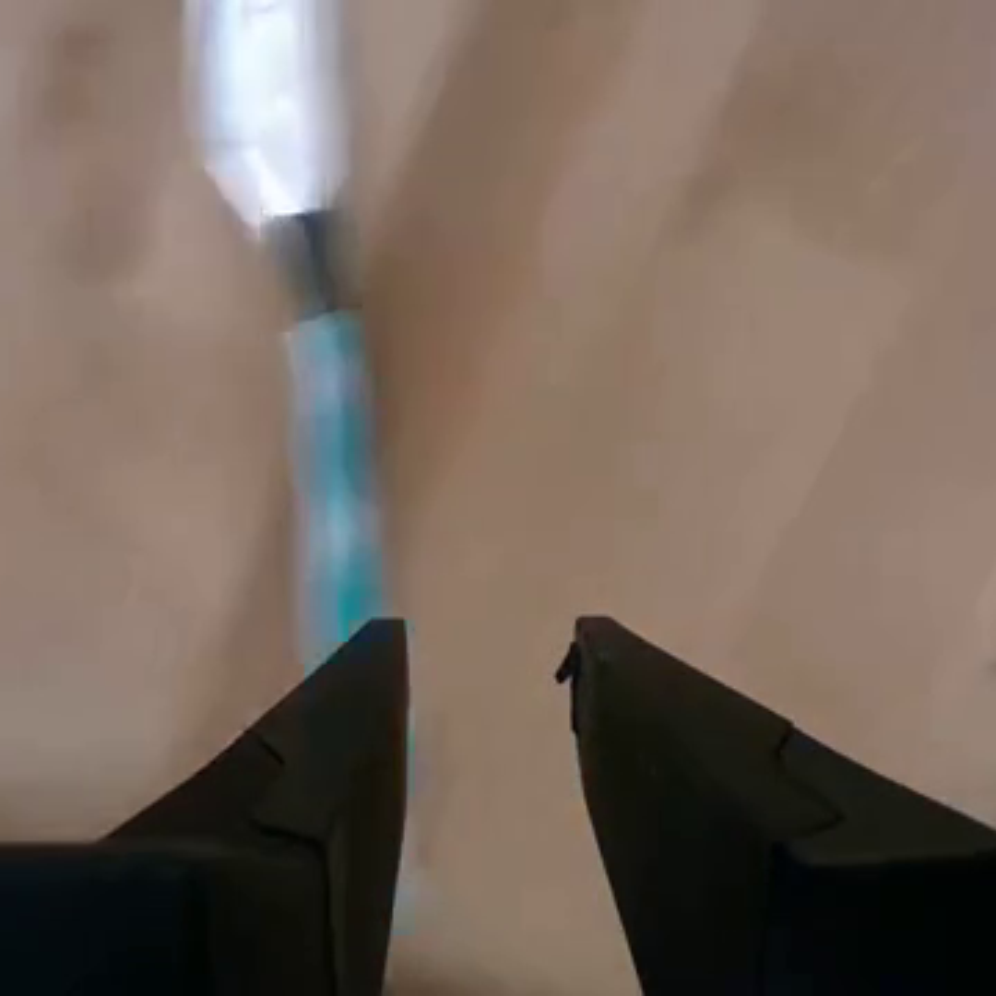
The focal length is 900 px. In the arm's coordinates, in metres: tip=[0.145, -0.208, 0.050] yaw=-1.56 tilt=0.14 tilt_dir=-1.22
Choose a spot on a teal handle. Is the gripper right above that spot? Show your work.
Teal handle: pixel (333, 485)
Spot straight below the gripper: (418, 522)
Offset right in the picture ≈ -0.015 m
Offset up in the picture ≈ 0.007 m
Picture right, in the arm's axes = (cos(yaw), sin(yaw)) = (cos(-1.56), sin(-1.56)) = (0.011, -1.000)
Picture up, in the arm's axes = (-sin(yaw), cos(yaw)) = (1.000, 0.011)
Move = offset right * picture right + offset up * picture up = -0.015 * (0.011, -1.000) + 0.007 * (1.000, 0.011) = (0.007, 0.015) m
Target = tip + move = (0.145, -0.208) + (0.007, 0.015) = (0.152, -0.193) m
Distance to move = sqrt(0.007^2 + 0.015^2) = 0.017 m
Lined up (within 0.02 m)? 0.017 < 0.02, so yes
